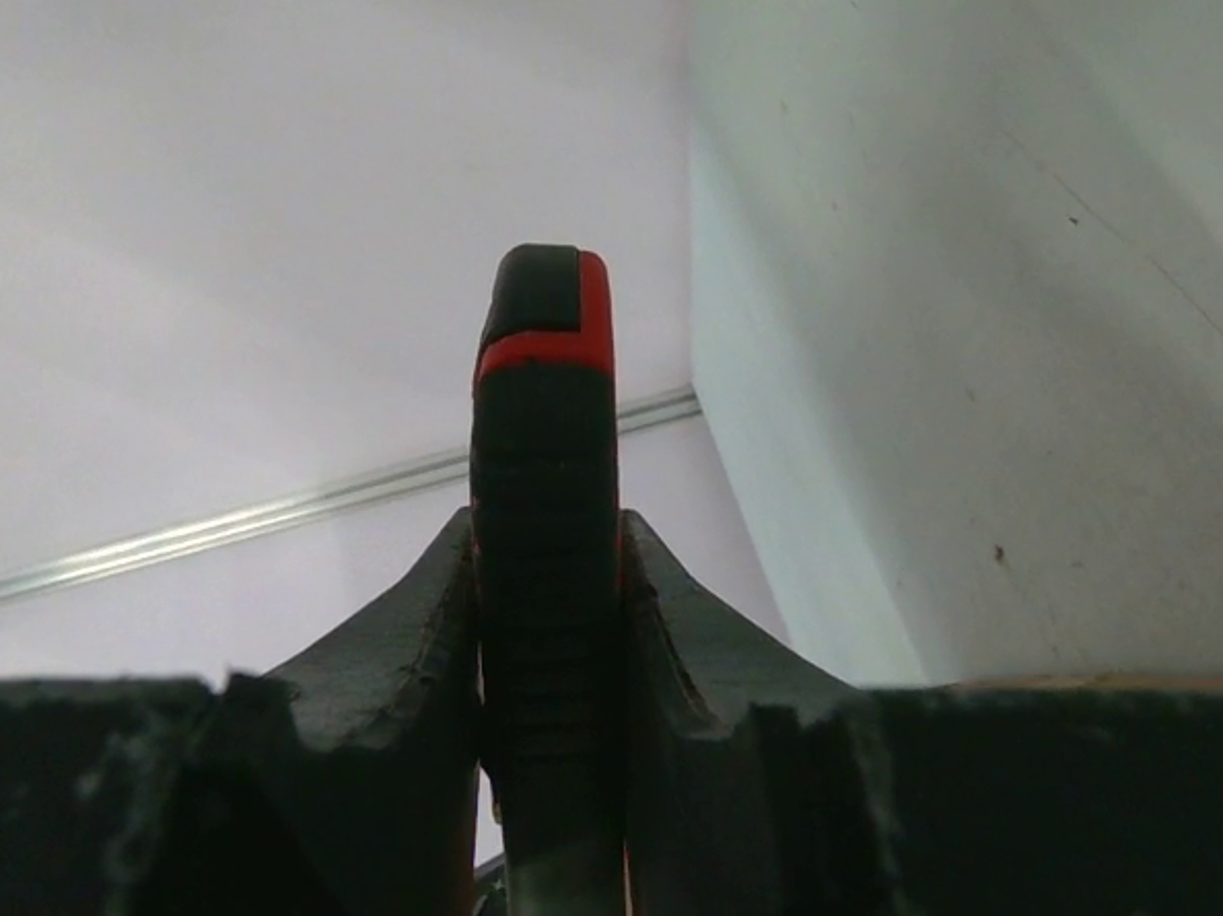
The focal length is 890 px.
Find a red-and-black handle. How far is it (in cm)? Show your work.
Position in the image: (544, 474)
Endpoints: (478, 582), (618, 579)
Span in the image = sqrt((618 - 478)^2 + (582 - 579)^2) = 140 px
True span ≈ 1.6 cm
Depth = focal length * true span / span in the image = 890 * 1.6 / 140 = 10.2 cm
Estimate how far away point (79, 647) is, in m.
1.00
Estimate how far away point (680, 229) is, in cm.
81.4
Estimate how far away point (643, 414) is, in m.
1.05
